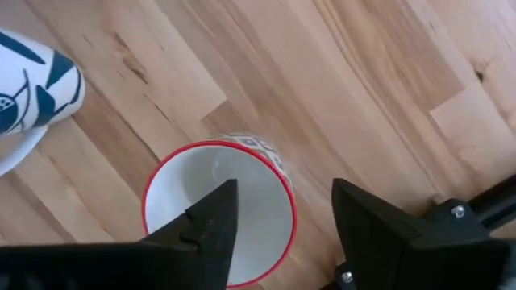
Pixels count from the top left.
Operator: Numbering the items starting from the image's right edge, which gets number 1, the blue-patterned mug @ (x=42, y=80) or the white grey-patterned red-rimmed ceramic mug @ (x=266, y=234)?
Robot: The white grey-patterned red-rimmed ceramic mug.
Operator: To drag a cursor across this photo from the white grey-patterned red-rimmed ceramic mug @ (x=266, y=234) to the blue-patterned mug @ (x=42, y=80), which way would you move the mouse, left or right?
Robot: Left.
